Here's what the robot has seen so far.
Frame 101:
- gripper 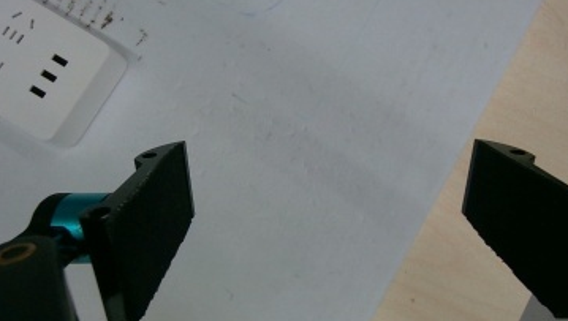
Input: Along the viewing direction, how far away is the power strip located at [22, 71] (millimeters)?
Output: 257 mm
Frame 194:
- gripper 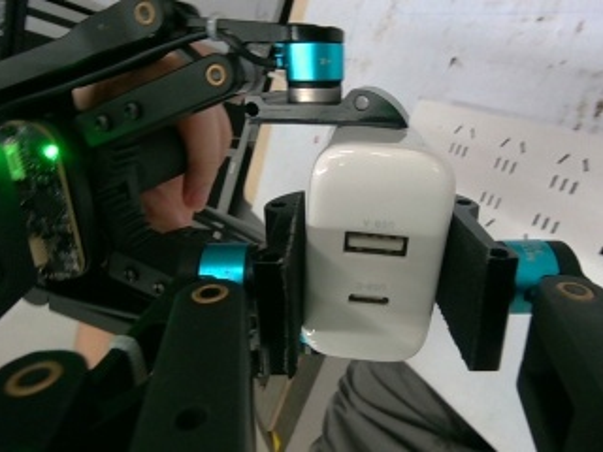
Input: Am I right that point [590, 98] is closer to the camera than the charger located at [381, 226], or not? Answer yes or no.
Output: no
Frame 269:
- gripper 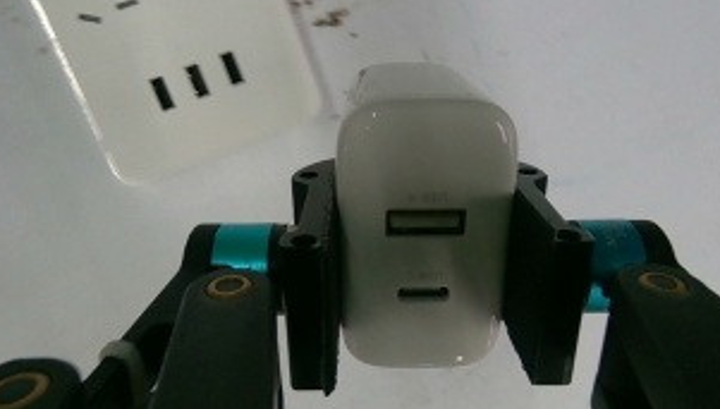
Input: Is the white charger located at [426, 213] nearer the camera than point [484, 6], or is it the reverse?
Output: the white charger located at [426, 213]
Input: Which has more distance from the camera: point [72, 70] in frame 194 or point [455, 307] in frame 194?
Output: point [72, 70] in frame 194
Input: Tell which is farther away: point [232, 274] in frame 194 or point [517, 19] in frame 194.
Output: point [517, 19] in frame 194
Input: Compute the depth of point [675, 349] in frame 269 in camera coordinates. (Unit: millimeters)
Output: 60 mm
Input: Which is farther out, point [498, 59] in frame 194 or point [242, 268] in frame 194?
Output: point [498, 59] in frame 194
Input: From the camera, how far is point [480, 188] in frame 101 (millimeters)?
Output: 98 mm
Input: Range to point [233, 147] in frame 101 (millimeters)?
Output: 279 mm
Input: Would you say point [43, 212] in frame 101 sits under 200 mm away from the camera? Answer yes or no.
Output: yes
